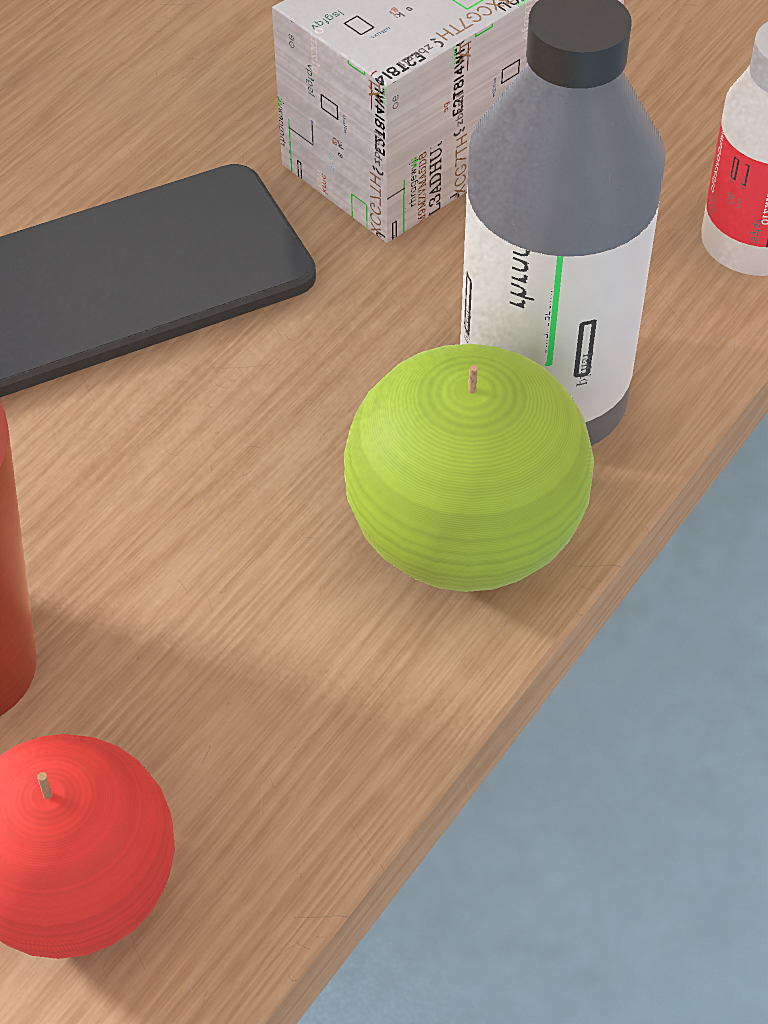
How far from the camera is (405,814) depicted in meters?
0.541

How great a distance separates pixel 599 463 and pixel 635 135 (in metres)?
0.130

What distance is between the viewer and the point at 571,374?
59.5 cm

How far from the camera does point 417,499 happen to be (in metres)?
0.542

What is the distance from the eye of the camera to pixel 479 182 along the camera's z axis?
551mm

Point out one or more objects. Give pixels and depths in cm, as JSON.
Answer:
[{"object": "box", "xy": [391, 97], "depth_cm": 63.9}]

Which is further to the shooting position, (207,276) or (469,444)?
(207,276)

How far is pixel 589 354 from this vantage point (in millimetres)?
589

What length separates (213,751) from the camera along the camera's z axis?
0.555 meters

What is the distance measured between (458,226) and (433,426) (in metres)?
0.180

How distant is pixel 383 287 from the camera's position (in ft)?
2.228

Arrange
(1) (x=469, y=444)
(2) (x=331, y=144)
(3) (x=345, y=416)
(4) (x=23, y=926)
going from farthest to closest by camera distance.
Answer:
1. (2) (x=331, y=144)
2. (3) (x=345, y=416)
3. (1) (x=469, y=444)
4. (4) (x=23, y=926)

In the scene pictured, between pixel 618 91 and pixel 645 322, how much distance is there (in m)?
0.150

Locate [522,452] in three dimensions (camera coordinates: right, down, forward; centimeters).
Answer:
(4.2, -1.8, 54.0)

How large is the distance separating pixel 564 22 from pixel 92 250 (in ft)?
0.769

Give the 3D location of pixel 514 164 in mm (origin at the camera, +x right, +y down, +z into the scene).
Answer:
(39, -105, 539)

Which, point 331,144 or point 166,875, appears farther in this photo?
point 331,144

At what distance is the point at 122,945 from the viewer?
1.691 feet
